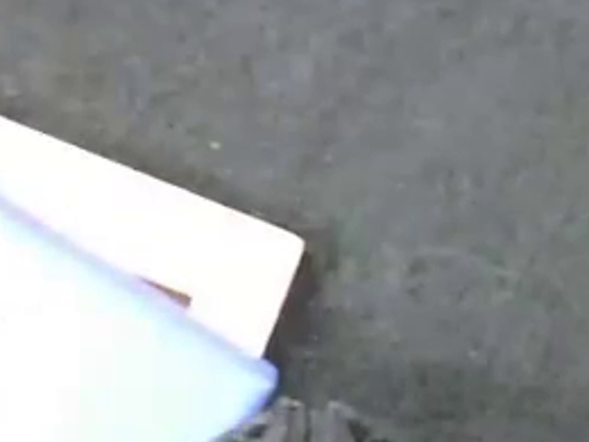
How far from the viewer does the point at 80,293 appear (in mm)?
127

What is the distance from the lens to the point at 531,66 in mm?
129

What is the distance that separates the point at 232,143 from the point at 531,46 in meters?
0.039

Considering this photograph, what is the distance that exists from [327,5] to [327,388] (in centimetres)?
4.8

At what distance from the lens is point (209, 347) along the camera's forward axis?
0.410ft

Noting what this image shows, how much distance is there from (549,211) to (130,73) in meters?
0.055

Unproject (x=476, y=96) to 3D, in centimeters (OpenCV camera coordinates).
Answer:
(2.3, -1.6, 12.9)

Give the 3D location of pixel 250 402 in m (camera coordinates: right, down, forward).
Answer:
(-0.005, 0.022, 0.124)

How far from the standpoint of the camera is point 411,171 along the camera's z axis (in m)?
0.130

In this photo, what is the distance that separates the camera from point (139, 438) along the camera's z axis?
12.4 cm

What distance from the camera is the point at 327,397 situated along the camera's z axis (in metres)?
0.132

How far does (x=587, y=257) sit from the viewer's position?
13.0 centimetres

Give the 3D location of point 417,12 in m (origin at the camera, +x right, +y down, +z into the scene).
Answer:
(0.015, -0.026, 0.129)

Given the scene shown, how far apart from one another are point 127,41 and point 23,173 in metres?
0.020

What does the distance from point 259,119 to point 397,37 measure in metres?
0.020

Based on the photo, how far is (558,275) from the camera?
131 mm

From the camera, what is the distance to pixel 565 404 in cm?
13.2
